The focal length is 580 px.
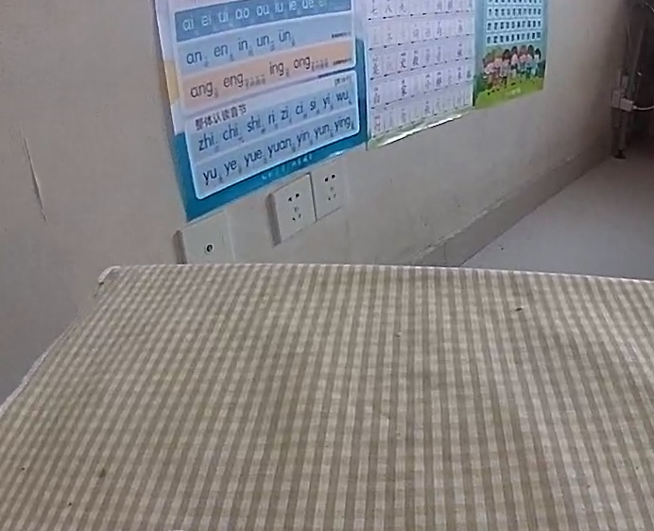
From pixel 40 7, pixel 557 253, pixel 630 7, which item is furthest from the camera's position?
pixel 630 7

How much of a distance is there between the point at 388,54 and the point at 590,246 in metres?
0.831

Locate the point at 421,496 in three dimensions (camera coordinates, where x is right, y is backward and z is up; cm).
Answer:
(4.7, -27.9, -11.8)

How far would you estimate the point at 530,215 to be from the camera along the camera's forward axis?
1.670 meters

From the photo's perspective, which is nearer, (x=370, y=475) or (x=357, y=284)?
(x=370, y=475)

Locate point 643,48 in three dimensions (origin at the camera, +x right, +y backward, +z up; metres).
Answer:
(1.246, -2.062, 0.977)

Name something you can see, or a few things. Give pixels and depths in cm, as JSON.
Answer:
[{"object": "cloth", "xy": [400, 461], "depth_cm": 30.4}]

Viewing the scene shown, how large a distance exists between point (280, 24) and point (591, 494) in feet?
2.531

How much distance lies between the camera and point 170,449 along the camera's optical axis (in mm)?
334

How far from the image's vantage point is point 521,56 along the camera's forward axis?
1.410 metres

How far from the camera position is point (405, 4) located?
3.335ft

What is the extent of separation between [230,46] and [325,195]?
1.084 feet

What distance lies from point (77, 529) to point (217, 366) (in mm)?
155

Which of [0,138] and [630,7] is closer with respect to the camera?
[0,138]

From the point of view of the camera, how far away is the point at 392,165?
1128 millimetres

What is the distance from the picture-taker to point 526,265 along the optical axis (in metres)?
1.409

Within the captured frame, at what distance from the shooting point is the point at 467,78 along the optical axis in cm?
124.6

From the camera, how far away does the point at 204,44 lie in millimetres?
741
